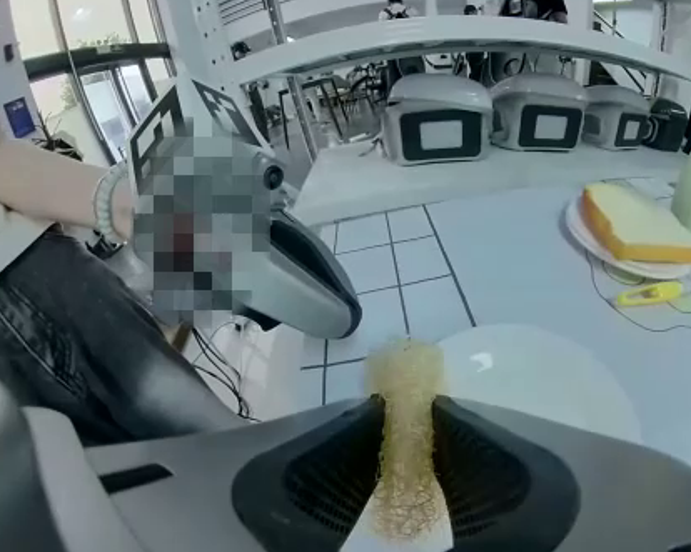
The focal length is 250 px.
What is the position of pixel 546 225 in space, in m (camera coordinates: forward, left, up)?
(0.224, -0.224, 0.059)

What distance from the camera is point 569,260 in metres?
0.181

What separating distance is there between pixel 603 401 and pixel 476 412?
105 millimetres

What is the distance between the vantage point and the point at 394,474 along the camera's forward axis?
10.0 centimetres

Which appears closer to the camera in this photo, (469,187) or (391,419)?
(391,419)

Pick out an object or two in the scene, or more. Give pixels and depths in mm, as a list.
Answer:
- matt tablecloth (496, 264): 210 mm

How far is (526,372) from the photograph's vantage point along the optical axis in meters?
0.130

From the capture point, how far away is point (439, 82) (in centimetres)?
55.2

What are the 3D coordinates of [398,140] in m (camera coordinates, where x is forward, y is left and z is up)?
(0.673, -0.139, 0.396)

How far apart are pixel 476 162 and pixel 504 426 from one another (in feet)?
2.548

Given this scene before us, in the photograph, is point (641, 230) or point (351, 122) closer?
point (641, 230)

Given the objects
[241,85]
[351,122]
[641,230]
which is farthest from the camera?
[351,122]

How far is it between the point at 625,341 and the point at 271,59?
678 millimetres

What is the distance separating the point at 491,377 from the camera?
0.138 m

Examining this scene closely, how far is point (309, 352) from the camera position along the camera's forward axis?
8.09 inches

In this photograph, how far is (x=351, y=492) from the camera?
83 millimetres

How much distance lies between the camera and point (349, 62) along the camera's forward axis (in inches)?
31.19

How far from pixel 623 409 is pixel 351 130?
12.132 feet
